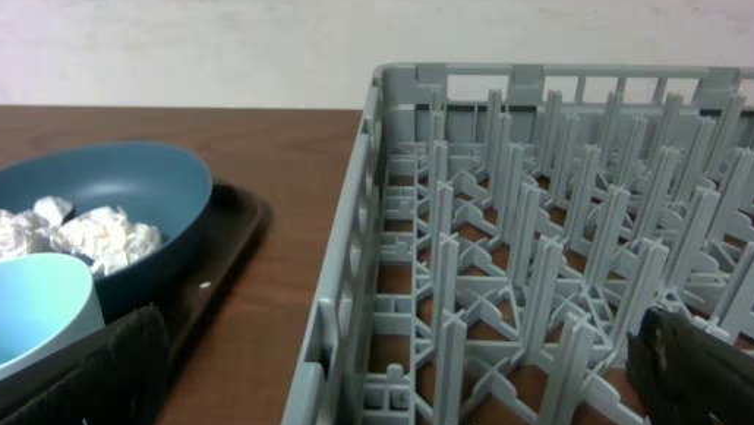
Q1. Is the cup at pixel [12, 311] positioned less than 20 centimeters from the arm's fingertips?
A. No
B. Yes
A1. A.

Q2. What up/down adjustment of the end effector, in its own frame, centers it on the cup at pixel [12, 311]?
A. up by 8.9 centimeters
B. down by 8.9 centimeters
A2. B.

